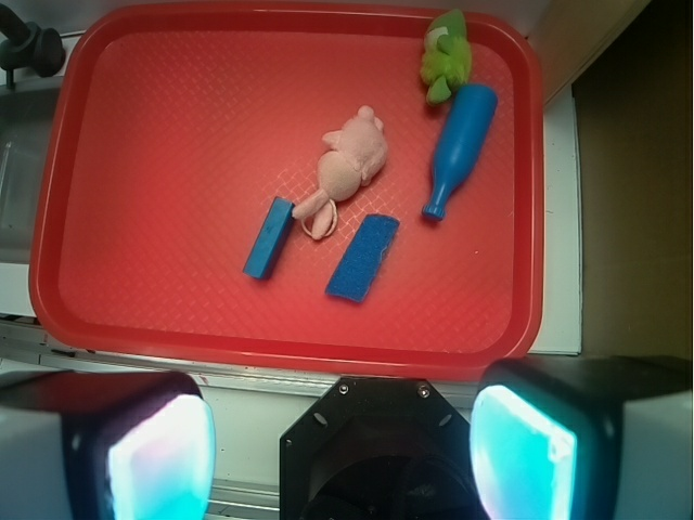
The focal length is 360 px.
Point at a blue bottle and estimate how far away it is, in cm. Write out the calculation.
Pixel: (461, 150)
Opposite edges: (437, 144), (477, 159)
Apparent span = √((477 − 437)² + (159 − 144)²) = 43 px
Actual span ≈ 3.2 cm
Depth = focal length × actual span / apparent span = 360 × 3.2 / 43 = 26.8 cm
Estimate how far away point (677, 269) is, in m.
0.191
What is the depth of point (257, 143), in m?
0.299
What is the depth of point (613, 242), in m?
0.247
